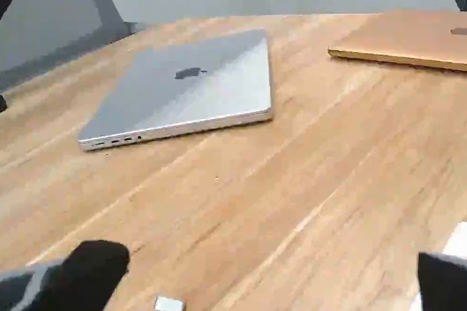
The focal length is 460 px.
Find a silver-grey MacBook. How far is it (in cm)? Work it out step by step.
Pixel: (213, 82)
Edges: (103, 102), (269, 73)
Apparent size = √((269 − 103)² + (102 − 73)²) = 169 px
True size ≈ 21.9 cm
Distance = focal length × true size ÷ apparent size = 460 × 21.9 ÷ 169 = 59.6 cm
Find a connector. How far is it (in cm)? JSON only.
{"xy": [167, 305], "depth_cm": 28.2}
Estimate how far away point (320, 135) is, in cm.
45.1
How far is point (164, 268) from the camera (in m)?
0.323
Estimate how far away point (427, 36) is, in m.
0.597
